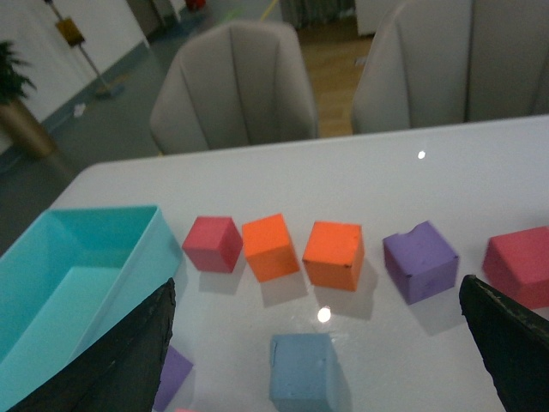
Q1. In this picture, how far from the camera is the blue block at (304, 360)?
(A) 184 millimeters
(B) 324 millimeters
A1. (B)

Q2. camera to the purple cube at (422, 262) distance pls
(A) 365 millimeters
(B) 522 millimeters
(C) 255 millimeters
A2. (A)

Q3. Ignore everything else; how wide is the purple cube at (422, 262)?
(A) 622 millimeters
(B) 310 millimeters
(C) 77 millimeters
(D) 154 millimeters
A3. (C)

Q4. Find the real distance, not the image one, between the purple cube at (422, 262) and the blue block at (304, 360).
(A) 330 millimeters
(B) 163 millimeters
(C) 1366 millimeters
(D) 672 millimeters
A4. (B)

